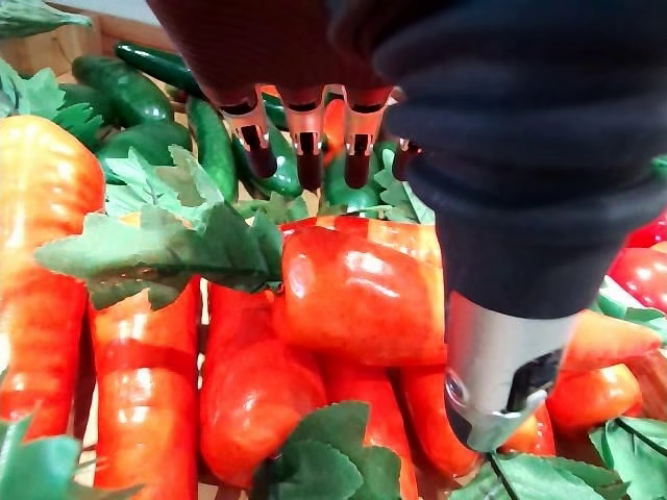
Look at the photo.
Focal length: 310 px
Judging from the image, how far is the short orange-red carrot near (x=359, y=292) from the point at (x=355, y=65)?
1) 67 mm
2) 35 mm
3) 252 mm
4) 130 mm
1
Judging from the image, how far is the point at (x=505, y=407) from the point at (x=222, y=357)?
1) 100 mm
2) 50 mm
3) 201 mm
1
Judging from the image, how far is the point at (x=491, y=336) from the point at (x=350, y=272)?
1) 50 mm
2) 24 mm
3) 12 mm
1
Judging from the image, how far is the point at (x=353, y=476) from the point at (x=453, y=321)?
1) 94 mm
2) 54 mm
2
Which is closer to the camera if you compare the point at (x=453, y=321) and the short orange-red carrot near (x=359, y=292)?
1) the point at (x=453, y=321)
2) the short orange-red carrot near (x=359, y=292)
1
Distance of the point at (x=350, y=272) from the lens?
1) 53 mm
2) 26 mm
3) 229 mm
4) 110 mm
4
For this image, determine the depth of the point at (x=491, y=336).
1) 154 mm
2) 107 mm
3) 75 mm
3
